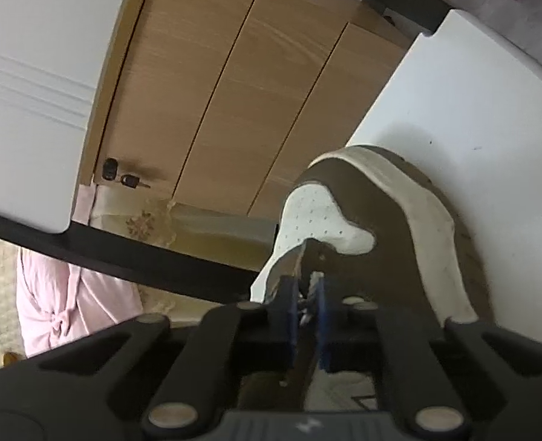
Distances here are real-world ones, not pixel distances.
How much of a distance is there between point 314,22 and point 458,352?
0.619 metres

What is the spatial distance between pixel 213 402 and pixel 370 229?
0.111m

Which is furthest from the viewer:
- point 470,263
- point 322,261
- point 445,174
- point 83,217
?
point 83,217

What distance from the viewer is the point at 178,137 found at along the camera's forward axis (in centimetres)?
70.3

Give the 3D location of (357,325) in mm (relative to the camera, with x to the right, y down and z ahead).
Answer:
(18, 22, 93)

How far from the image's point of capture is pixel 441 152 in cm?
22.8

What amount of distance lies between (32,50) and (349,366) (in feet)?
0.934

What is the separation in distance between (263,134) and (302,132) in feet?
0.214

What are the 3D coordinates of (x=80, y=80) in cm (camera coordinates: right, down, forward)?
(-13.2, -9.3, 28.0)

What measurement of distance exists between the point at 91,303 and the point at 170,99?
0.360 meters

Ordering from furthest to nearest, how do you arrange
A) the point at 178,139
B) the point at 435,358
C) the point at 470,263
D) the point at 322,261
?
1. the point at 178,139
2. the point at 470,263
3. the point at 322,261
4. the point at 435,358

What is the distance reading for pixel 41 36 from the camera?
254 mm

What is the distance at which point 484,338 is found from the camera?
7.8 centimetres

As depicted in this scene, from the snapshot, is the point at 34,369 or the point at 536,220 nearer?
the point at 34,369

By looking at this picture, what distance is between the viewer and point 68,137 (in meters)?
0.312

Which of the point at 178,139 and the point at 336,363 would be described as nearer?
the point at 336,363

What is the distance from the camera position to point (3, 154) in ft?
1.047

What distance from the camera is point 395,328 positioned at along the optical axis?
0.087 m

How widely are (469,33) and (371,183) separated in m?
0.121

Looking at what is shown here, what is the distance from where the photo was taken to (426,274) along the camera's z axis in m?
0.149

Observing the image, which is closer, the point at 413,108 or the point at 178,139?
the point at 413,108

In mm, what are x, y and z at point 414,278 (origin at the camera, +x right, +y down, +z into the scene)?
(48, 20, 148)

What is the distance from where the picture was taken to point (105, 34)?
0.257 metres
